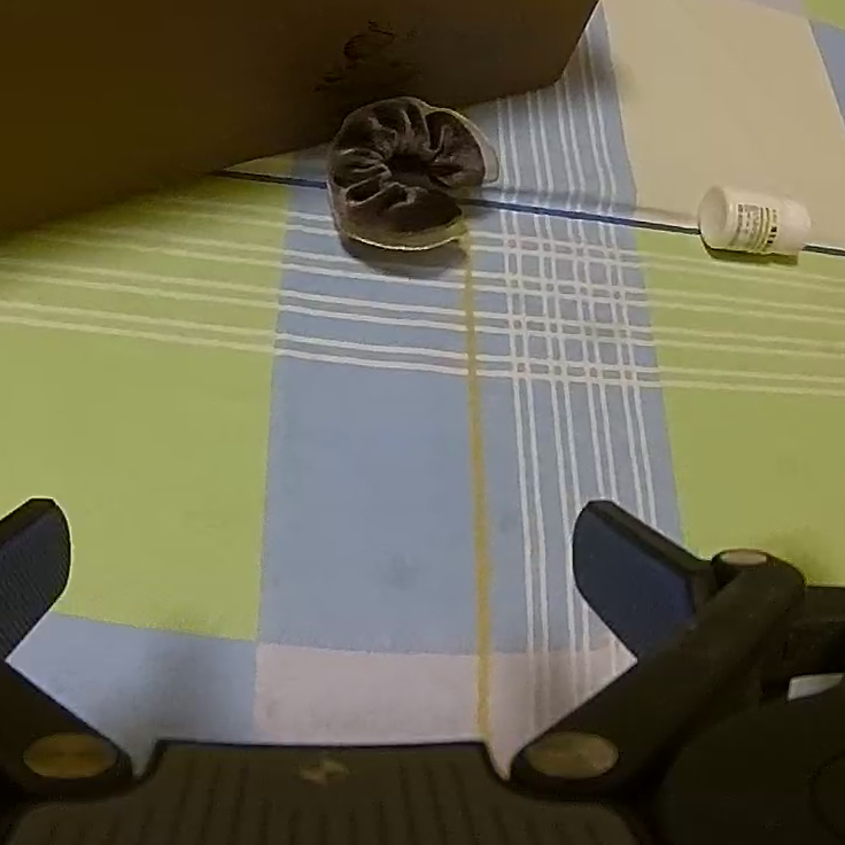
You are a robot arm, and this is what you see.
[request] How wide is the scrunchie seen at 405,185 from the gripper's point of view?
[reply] about 5.1 cm
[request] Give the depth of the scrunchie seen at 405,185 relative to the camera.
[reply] about 28.9 cm
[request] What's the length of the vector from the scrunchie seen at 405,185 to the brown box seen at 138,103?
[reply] about 9.2 cm
